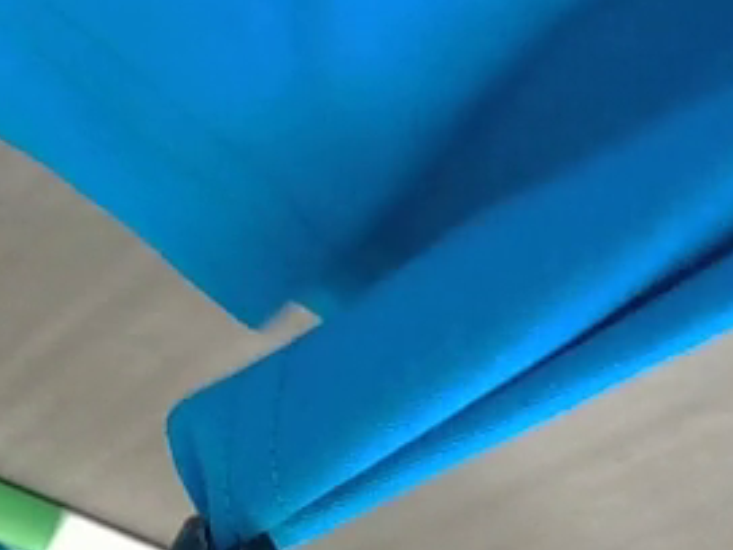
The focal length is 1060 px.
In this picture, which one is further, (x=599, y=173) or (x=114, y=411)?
(x=114, y=411)

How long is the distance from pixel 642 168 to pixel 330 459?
5.7cm

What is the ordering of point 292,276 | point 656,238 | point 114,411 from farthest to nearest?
point 114,411 > point 292,276 > point 656,238

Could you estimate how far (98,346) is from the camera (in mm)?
194

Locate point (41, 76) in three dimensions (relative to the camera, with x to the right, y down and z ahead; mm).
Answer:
(-47, -29, 154)

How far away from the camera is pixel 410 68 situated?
0.511ft

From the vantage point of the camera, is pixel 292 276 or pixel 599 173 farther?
pixel 292 276

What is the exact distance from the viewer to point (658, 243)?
0.145 metres

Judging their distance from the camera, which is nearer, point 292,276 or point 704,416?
point 292,276

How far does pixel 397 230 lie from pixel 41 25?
0.063m

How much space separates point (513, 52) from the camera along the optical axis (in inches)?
6.07

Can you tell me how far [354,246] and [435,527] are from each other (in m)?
0.088

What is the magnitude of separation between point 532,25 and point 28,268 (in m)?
0.092

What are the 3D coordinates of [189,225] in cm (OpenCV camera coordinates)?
(-2.9, -0.8, 17.3)

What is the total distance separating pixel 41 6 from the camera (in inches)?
5.77

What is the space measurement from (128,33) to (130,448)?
9.8 cm

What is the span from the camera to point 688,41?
0.148 m

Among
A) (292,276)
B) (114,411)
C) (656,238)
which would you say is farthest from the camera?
(114,411)

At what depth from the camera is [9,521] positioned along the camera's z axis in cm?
22.0

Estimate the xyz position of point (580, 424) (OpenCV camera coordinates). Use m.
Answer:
(0.042, 0.030, 0.212)

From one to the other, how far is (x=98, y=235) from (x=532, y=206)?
2.80 inches

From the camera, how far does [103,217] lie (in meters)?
0.173

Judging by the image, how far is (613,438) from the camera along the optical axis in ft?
0.706
